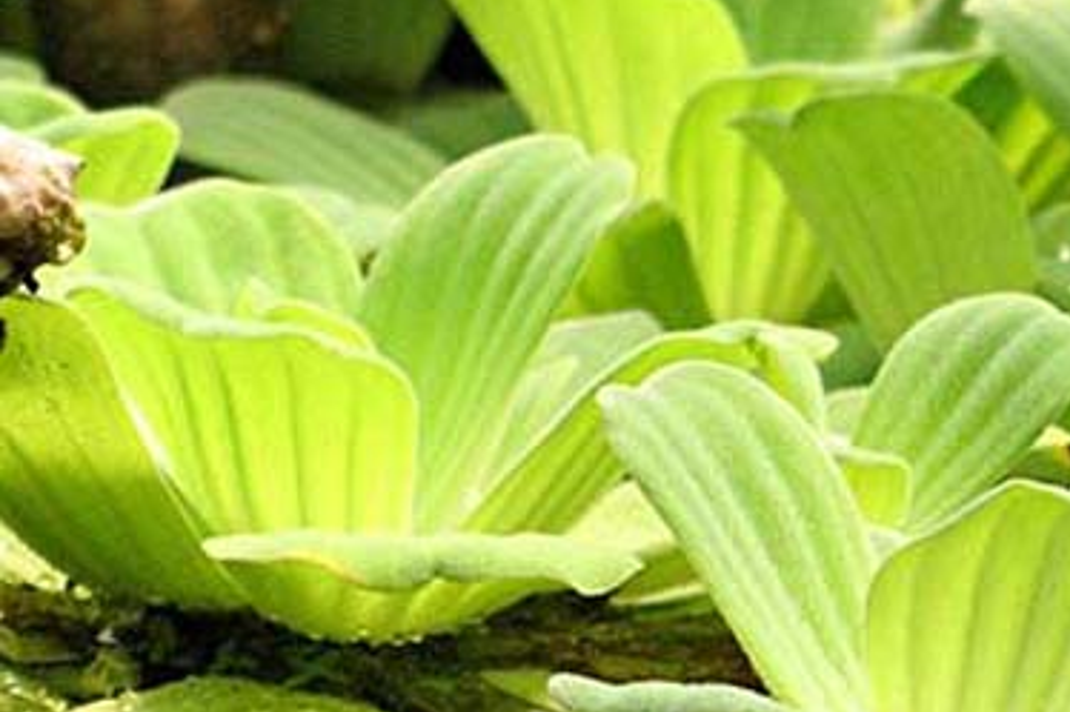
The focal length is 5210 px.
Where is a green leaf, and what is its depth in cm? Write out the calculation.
Location: (410, 576)
Edges: (216, 559), (639, 564)
Span in pixels = √((639 − 216)² + (564 − 559)²) = 423 px
Real span ≈ 5.6 cm
Depth = focal length × real span ÷ span in pixels = 5210 × 5.6 ÷ 423 = 69.0 cm
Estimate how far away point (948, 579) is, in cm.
63.6
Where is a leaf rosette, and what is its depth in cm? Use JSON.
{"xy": [979, 647], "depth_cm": 63.8}
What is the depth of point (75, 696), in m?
0.707
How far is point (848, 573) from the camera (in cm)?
66.1
